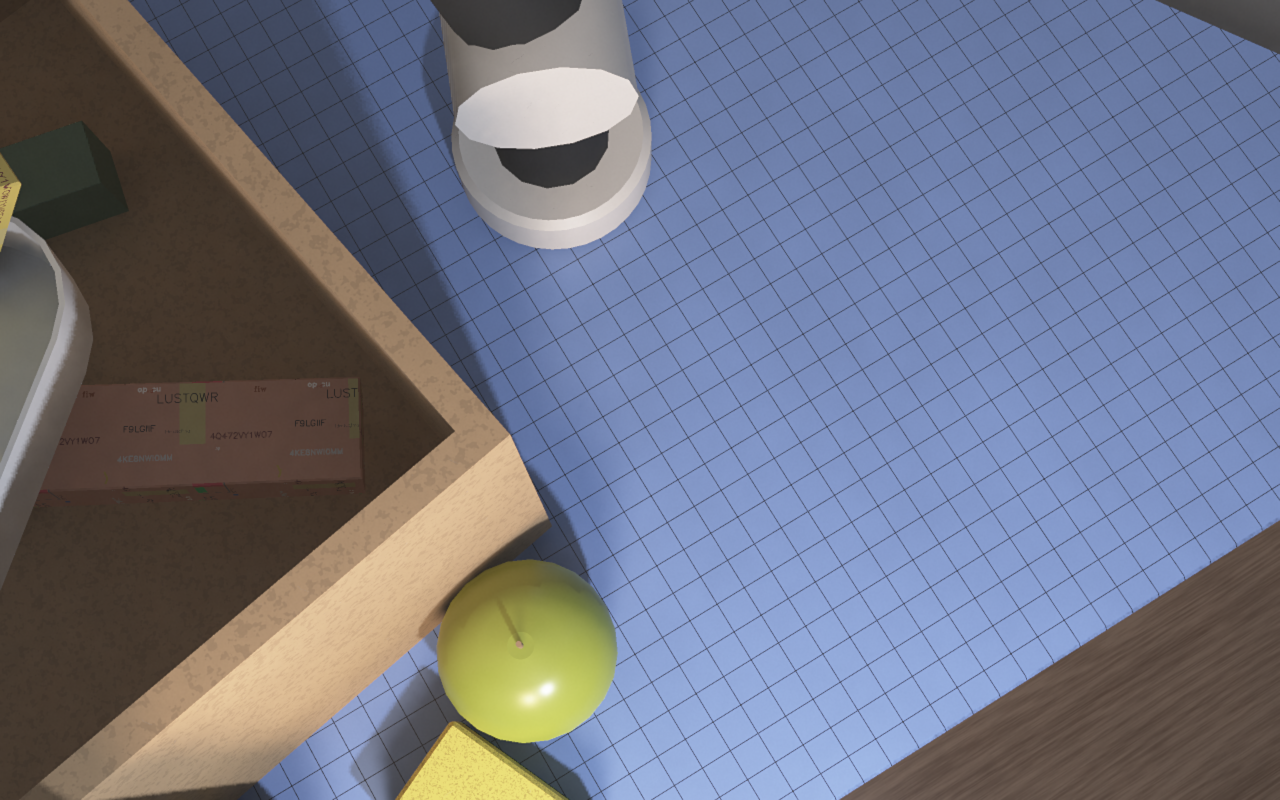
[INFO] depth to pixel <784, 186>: 29.1 in
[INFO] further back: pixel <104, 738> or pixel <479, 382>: pixel <479, 382>
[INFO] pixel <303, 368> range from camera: 28.2 in
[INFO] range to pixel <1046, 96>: 29.5 in
